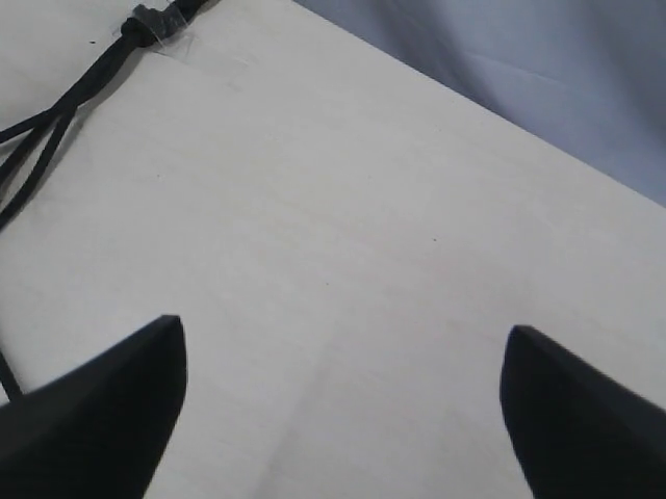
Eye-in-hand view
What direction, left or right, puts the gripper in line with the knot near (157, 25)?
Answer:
left
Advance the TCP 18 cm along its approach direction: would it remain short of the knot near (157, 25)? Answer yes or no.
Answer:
yes
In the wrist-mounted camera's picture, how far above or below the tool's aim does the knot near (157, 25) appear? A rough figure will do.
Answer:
8 cm up
